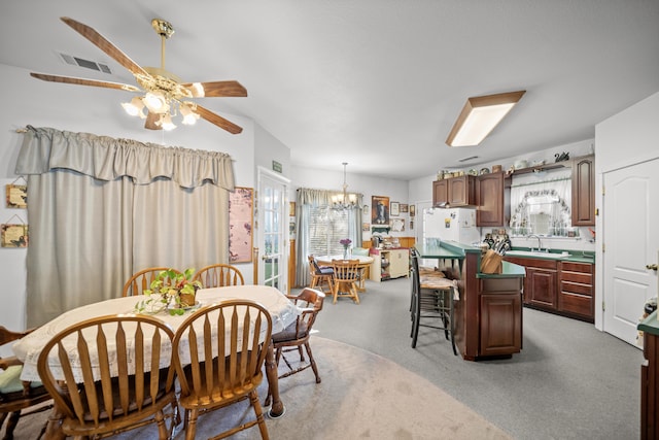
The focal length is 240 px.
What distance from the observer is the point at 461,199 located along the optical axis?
468cm

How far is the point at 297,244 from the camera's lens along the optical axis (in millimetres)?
5090

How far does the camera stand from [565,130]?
322 centimetres

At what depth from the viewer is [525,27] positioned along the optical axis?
153 centimetres

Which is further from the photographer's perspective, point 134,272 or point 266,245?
point 266,245

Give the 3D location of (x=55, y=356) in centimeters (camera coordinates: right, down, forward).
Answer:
(-125, 62, 110)

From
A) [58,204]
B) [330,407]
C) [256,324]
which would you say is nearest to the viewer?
[256,324]

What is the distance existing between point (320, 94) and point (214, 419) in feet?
9.07

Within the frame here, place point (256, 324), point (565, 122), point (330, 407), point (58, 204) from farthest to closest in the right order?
point (565, 122) > point (58, 204) > point (330, 407) > point (256, 324)

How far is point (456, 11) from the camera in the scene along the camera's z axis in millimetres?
1419

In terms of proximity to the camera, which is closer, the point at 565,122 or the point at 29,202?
the point at 29,202

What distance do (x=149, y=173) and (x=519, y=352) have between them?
13.2ft

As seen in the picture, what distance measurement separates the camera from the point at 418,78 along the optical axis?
82.3 inches

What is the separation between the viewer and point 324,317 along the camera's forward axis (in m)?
3.44

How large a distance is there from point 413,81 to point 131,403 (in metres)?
2.88

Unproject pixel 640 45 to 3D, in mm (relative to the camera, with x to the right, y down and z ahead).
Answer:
(2197, -1227, 1704)

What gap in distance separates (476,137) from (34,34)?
426 cm

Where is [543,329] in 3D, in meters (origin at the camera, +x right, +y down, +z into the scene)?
(2.65, 1.36, 3.00)

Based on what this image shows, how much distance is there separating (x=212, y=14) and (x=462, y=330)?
3238 millimetres

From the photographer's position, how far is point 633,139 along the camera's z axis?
8.49 ft

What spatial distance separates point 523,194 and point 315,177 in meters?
3.98

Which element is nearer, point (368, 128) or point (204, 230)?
point (204, 230)

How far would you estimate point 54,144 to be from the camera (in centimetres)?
201
